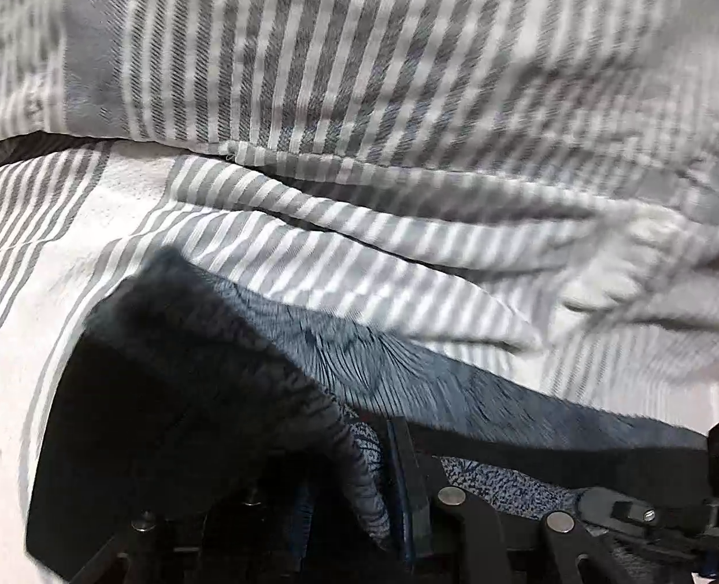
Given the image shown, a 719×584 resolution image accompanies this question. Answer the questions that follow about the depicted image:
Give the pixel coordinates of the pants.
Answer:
(165,404)

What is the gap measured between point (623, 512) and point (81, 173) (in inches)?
15.23

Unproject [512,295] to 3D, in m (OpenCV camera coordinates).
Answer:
(0.115, 0.000, 0.252)

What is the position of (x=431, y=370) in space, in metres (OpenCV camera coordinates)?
(0.042, 0.045, 0.202)

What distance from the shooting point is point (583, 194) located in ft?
0.622

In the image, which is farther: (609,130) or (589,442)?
(589,442)

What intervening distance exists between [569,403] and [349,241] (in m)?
0.206

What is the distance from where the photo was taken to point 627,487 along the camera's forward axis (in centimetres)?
21.2

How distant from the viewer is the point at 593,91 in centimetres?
14.2

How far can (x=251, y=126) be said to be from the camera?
186 millimetres

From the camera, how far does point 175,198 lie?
0.205 metres

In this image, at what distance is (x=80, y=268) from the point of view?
0.560 ft

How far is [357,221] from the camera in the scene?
21.9 cm

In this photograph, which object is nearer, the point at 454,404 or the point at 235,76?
the point at 235,76

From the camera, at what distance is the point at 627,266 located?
215 millimetres

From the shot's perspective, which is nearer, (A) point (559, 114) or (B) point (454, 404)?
(A) point (559, 114)

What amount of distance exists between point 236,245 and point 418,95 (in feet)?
0.431

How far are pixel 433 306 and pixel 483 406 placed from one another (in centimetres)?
7.1

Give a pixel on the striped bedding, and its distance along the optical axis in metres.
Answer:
[408, 114], 0.167 metres
